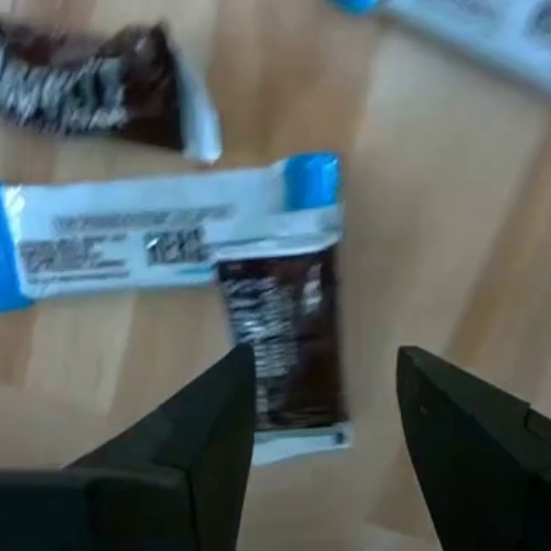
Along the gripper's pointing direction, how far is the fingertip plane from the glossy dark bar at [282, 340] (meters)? 0.024 m
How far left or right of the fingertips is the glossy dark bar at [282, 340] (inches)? left: 0.4 in
